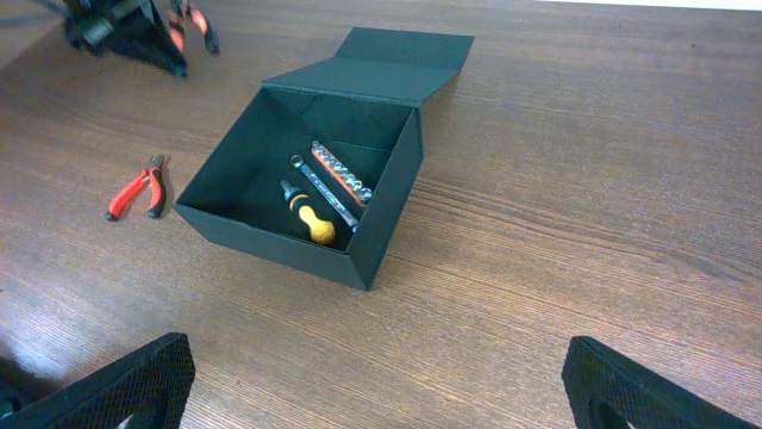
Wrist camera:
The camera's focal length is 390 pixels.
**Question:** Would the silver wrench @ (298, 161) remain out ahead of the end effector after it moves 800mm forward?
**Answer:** no

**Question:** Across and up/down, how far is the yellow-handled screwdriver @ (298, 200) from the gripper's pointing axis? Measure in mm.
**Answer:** It's 90mm to the left and 94mm down in the gripper's frame.

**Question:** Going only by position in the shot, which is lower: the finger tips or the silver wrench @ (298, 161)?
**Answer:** The finger tips are lower in the shot.

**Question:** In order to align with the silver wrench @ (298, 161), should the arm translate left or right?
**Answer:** Left!

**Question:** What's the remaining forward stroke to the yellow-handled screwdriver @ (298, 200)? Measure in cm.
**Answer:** Approx. 32.1cm.

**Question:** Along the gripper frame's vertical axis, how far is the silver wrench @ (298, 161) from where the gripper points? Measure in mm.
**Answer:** In the gripper's frame, the vertical correction needed to align with the silver wrench @ (298, 161) is 73mm down.

